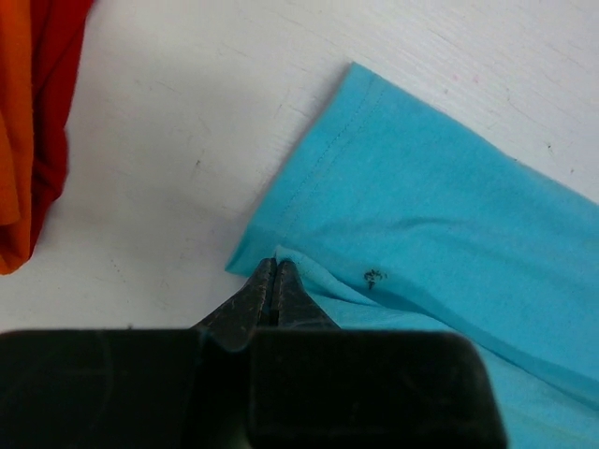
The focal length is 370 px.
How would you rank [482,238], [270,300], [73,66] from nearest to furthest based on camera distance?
[270,300] < [73,66] < [482,238]

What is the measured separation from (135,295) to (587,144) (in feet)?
0.804

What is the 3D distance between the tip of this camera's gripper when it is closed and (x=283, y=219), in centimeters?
3.8

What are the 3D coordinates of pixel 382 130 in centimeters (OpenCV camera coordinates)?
(4.3, -4.7, 17.6)

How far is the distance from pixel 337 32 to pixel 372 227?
0.094 metres

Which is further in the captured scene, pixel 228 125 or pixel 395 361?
pixel 228 125

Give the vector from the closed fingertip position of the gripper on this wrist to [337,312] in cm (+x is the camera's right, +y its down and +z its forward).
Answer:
(2.7, 2.5, 3.1)

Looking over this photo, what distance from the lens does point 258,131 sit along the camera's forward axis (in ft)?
0.573

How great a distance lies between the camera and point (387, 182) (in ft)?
0.595

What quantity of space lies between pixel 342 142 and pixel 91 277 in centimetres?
13.9

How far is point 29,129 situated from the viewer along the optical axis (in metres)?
0.140

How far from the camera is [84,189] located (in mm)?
172

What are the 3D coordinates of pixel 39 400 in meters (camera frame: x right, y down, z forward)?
(-0.022, 0.015, 0.031)

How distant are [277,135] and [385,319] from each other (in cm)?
10.5

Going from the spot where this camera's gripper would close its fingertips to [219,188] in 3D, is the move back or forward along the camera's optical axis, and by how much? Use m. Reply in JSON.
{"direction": "forward", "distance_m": 0.028}

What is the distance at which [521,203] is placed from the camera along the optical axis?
0.186 meters

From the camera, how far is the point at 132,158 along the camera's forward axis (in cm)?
17.2

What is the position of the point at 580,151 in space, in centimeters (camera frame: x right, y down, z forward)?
(15.1, -4.0, 19.0)

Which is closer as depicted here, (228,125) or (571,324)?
(228,125)

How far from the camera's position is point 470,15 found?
0.567 ft

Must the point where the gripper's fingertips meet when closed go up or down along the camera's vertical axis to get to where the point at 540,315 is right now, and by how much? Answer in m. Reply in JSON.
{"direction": "down", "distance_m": 0.031}

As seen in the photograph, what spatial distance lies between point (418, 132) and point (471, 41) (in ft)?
0.165

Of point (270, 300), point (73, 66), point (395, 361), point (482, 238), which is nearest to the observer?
point (395, 361)

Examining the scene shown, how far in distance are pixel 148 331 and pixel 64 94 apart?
0.167 m

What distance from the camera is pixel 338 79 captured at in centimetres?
17.3

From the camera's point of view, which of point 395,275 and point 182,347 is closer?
point 182,347

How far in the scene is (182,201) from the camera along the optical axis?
0.177m
